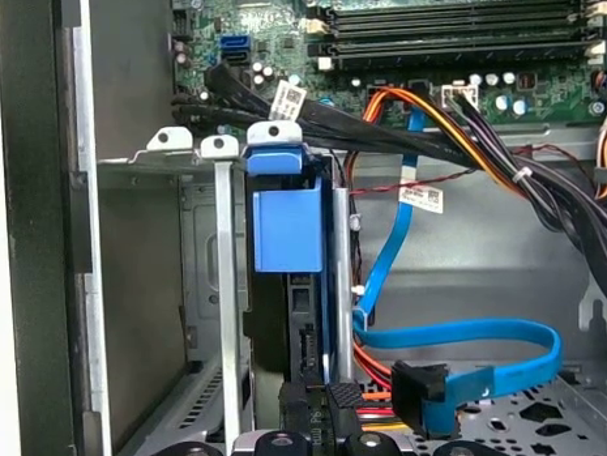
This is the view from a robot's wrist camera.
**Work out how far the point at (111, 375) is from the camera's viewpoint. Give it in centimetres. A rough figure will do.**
Around 21 centimetres.

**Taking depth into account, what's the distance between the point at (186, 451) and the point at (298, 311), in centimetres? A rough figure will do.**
Around 7 centimetres.

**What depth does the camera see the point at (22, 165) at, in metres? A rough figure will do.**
Around 0.15 metres.

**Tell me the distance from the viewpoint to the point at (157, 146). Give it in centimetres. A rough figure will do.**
Around 16 centimetres.

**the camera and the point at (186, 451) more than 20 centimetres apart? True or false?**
False.

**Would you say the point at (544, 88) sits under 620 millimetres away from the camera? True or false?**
True.

